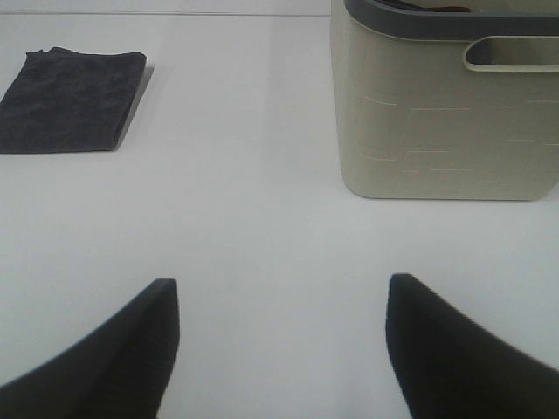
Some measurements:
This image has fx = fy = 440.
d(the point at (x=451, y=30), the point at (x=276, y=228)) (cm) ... 22.6
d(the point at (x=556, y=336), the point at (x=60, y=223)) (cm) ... 44.0
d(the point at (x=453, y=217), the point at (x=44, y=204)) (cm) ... 40.0
